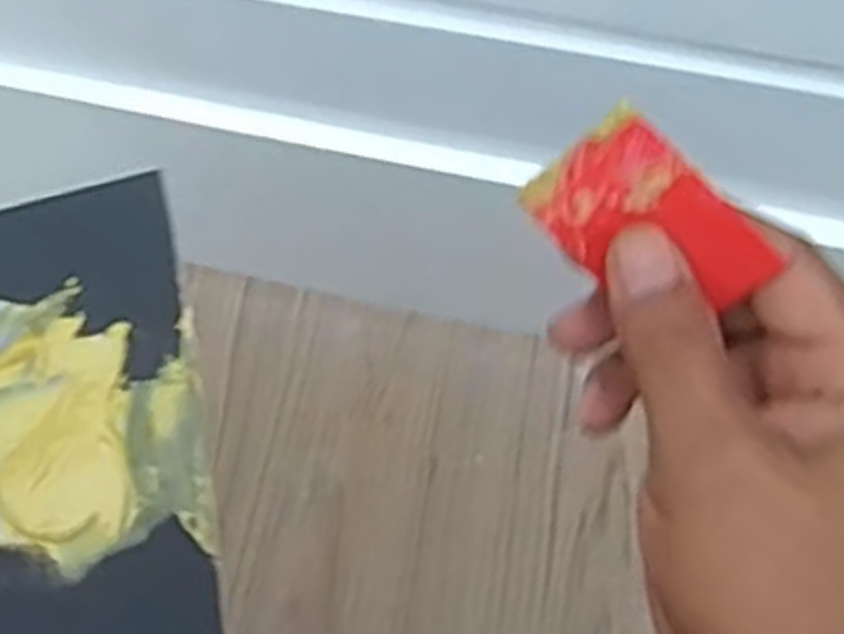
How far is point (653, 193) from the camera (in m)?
0.300
